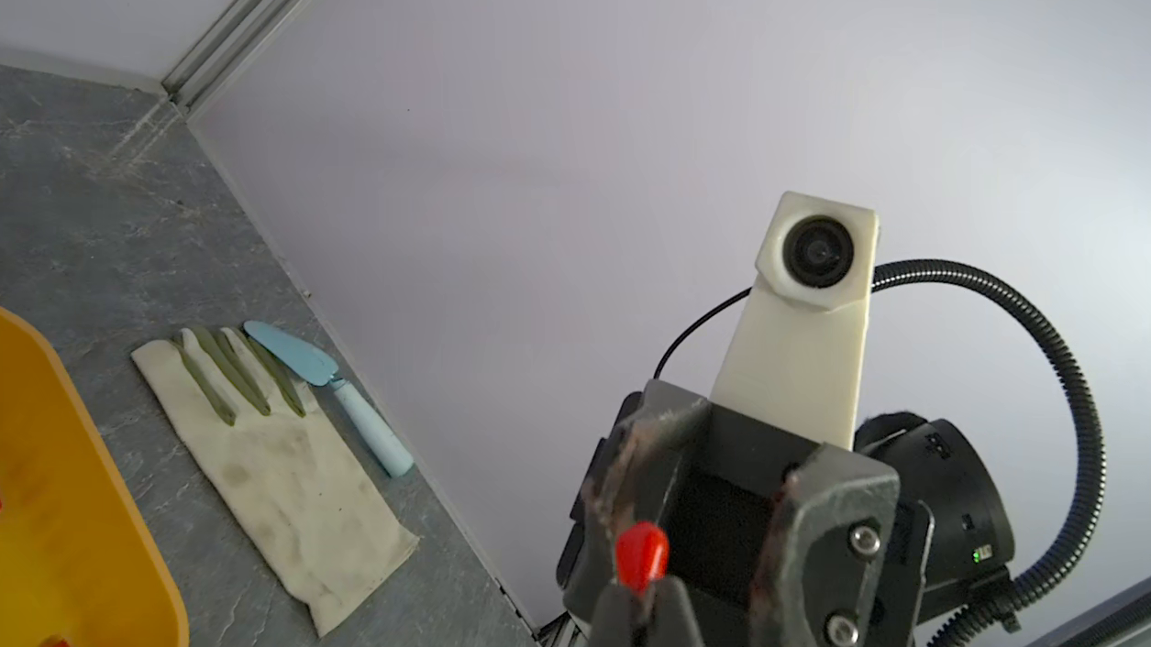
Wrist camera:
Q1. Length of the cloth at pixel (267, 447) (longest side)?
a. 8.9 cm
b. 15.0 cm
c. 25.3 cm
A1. c

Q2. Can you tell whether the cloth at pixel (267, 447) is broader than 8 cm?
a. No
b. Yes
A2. b

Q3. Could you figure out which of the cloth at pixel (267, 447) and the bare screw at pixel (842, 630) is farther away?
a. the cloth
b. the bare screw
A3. a

